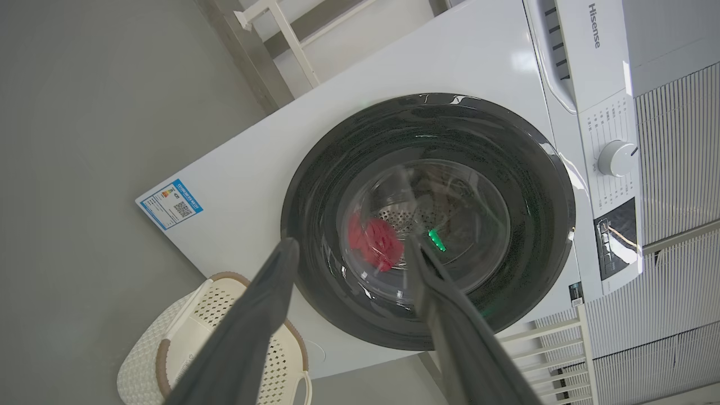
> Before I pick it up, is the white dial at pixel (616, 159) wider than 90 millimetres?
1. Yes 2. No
2
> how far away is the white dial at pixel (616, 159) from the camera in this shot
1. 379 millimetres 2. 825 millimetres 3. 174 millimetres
1
